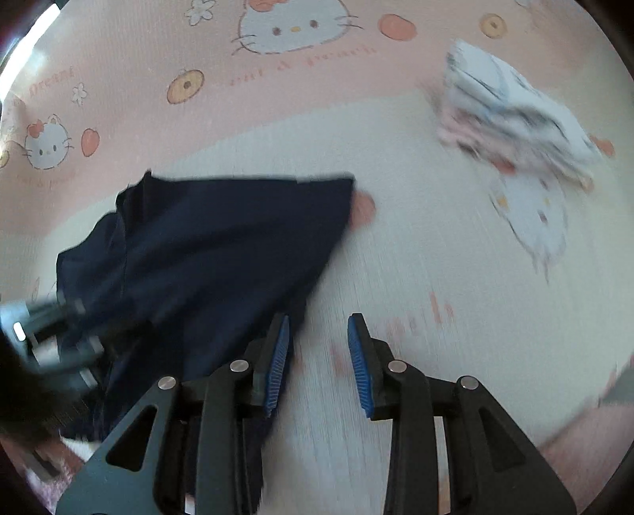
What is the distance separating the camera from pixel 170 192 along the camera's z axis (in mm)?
187

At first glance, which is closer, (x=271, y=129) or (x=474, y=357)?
(x=474, y=357)

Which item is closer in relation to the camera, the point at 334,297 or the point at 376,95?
the point at 334,297

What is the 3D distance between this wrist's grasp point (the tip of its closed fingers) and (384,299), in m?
0.043

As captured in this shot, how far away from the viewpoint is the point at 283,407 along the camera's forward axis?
0.126 meters

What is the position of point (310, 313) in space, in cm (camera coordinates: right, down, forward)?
(-0.4, 2.9, 14.4)

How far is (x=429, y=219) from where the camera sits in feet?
0.500

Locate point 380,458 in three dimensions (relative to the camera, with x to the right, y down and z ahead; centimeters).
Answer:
(3.8, 11.4, 10.6)

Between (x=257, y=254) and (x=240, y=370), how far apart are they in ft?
0.299

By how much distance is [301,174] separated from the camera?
0.590 feet

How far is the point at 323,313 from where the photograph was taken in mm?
143

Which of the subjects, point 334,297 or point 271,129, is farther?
point 271,129

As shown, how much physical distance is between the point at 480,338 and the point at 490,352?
1.3 centimetres

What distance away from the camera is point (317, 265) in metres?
0.151

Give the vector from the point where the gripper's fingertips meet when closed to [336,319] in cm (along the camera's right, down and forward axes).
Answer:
(1.0, -0.4, 1.1)

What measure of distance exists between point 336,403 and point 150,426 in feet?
0.330

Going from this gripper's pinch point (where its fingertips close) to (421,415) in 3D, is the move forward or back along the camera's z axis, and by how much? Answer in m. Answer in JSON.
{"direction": "back", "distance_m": 0.075}

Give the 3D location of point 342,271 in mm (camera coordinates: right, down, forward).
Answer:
(16, 4, 150)

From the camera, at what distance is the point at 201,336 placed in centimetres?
14.1

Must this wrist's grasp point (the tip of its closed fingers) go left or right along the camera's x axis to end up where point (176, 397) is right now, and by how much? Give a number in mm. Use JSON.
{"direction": "left", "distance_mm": 46}

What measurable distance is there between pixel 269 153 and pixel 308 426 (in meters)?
0.206

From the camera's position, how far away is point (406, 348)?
0.128 meters

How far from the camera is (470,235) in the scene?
144mm

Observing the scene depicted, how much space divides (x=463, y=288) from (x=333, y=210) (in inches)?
3.99

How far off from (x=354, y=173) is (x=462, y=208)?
3.36 inches
